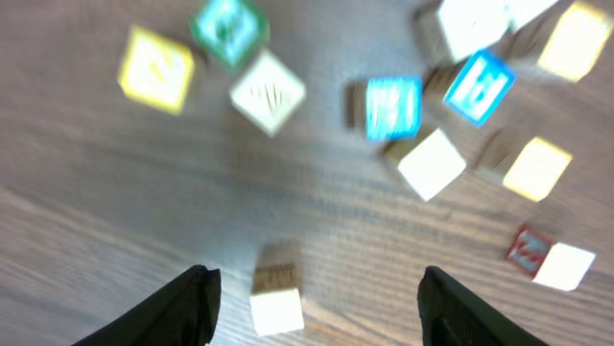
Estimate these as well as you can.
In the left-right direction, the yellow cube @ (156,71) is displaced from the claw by 2.9 in left.
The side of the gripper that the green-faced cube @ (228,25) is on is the left.
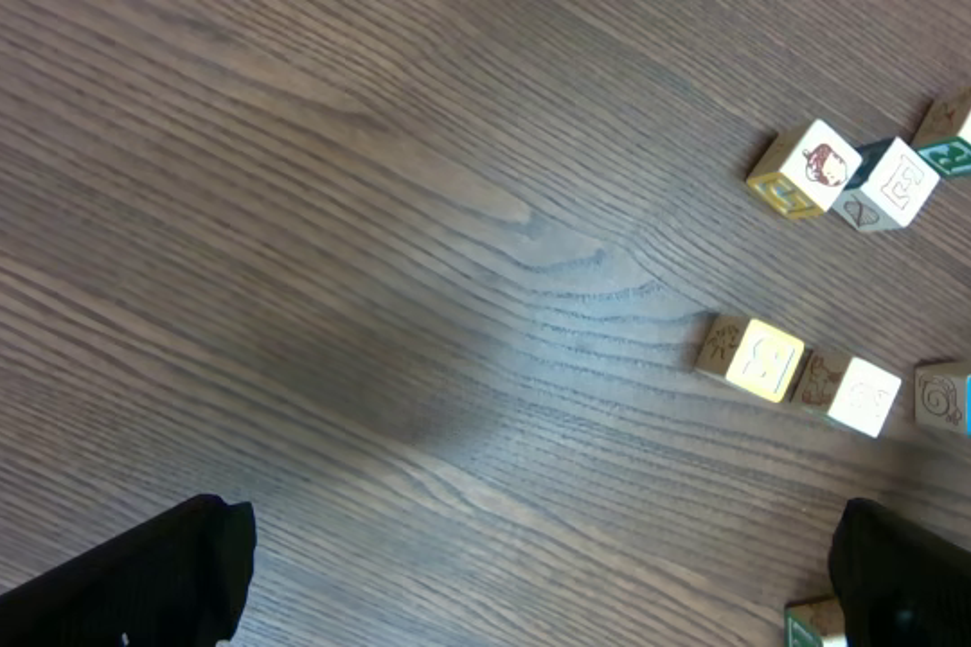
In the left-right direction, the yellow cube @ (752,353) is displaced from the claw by 4.1 in right.
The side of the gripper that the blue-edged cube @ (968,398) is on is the right.
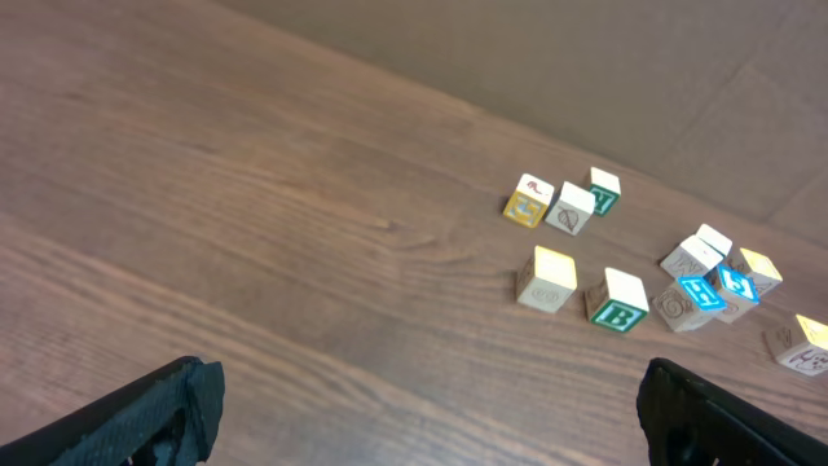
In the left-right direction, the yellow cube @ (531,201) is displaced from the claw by 3.8 in right.
